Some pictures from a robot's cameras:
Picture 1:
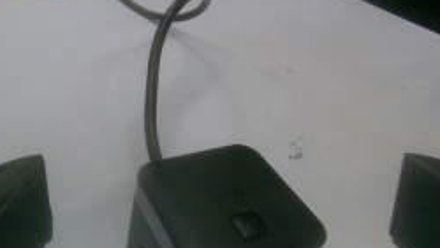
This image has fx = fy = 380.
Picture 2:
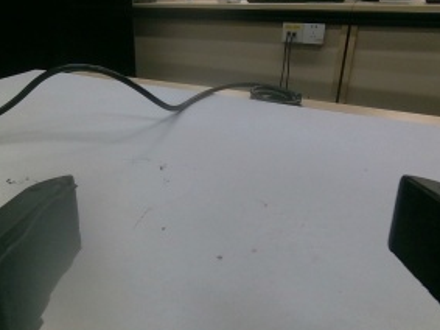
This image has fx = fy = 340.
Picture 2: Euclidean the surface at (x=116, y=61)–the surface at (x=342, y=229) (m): 1.642
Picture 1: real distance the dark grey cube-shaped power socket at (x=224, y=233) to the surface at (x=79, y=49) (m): 0.250
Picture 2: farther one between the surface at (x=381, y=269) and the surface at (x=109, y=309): surface at (x=381, y=269)
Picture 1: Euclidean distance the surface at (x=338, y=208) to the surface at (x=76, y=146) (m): 0.171
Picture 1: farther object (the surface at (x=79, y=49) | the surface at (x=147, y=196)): surface at (x=79, y=49)
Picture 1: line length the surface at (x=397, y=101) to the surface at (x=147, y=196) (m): 0.323
